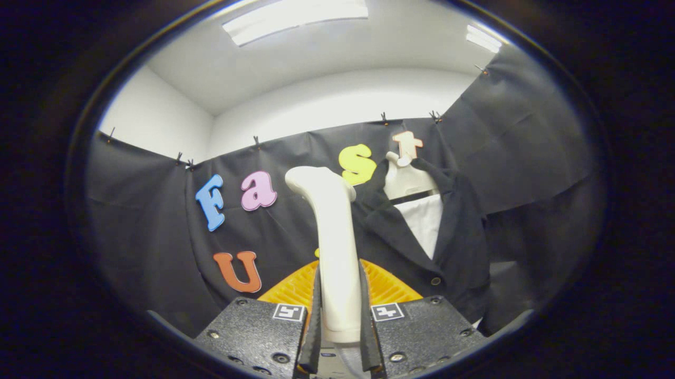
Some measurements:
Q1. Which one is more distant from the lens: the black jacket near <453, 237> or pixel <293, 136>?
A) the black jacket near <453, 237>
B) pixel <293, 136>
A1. B

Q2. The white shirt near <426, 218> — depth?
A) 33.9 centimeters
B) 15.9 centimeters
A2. A

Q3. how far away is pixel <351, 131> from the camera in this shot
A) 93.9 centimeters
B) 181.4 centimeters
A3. A

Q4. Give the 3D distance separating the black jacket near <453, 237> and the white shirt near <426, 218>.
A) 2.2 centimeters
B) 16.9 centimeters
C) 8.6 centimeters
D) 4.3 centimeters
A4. C

